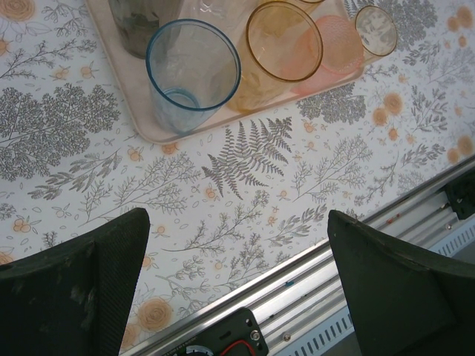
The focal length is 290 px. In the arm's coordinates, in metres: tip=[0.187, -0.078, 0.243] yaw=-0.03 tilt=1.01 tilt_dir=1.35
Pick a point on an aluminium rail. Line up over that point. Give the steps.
Aluminium rail: pixel (319, 268)
Going straight down, the gripper lands at: (184, 213)
Error right in the picture ~ 0.201 m
Error up in the picture ~ -0.081 m
Picture right, in the arm's axes = (cos(yaw), sin(yaw)) = (cos(-0.03), sin(-0.03)) = (1.000, -0.030)
Picture up, in the arm's axes = (-sin(yaw), cos(yaw)) = (0.030, 1.000)
Move = error right * picture right + error up * picture up = 0.201 * (1.000, -0.030) + (-0.081) * (0.030, 1.000) = (0.199, -0.087) m
New position = tip + move = (0.187, -0.078) + (0.199, -0.087) = (0.386, -0.165) m
Distance to move = sqrt(0.199**2 + (-0.087)**2) = 0.217 m
Lined up already (within 0.02 m)? 0.217 >= 0.02, so no
